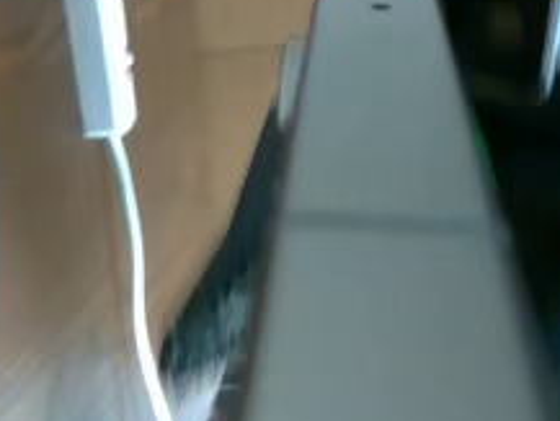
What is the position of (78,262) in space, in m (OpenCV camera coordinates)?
(-0.134, 0.033, 0.570)

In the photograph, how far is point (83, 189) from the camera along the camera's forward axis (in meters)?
0.586

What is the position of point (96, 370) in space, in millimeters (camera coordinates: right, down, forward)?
(-127, 110, 596)

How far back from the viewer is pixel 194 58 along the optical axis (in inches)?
37.94

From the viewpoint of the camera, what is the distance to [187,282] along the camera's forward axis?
0.864 meters

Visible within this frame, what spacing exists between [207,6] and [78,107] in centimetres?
43.5

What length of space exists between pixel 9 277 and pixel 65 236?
0.284 feet

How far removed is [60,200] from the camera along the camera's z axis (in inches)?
21.32

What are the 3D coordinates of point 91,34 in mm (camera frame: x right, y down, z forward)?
(-126, -118, 562)

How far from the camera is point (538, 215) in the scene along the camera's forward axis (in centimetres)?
20.9

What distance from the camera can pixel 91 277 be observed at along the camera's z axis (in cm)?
59.2

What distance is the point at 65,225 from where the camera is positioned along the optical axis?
54.5 cm

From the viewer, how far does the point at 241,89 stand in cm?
100.3

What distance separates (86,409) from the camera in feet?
1.871
